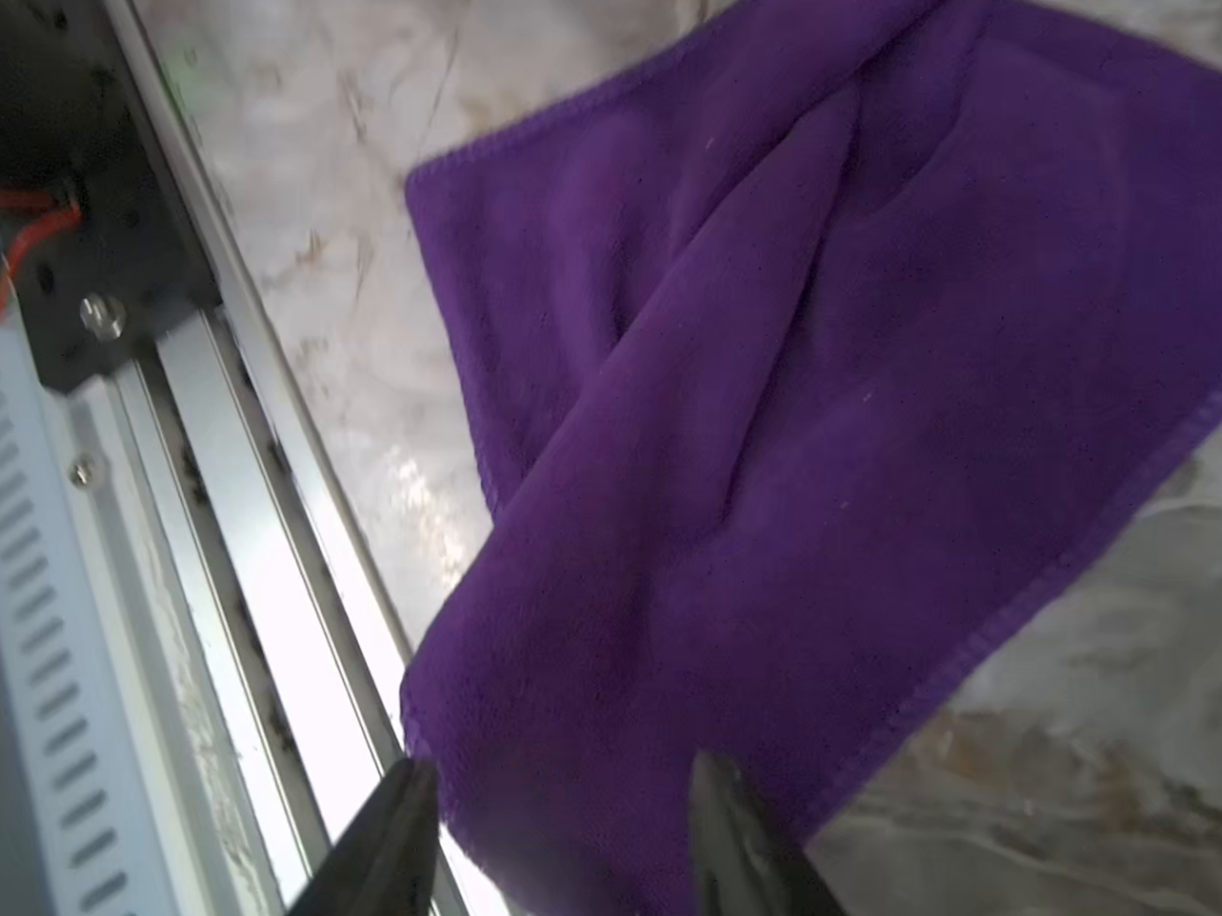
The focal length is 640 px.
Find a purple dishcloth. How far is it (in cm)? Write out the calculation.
Position in the image: (862, 289)
Edges: (405, 719), (1092, 24)
Size in the image = √((1092 - 405)² + (719 - 24)²) = 977 px
Actual size ≈ 24.9 cm
Depth = focal length × actual size / size in the image = 640 × 24.9 / 977 = 16.3 cm
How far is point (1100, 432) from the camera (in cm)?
15.5
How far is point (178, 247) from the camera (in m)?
0.23
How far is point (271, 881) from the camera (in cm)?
17.5
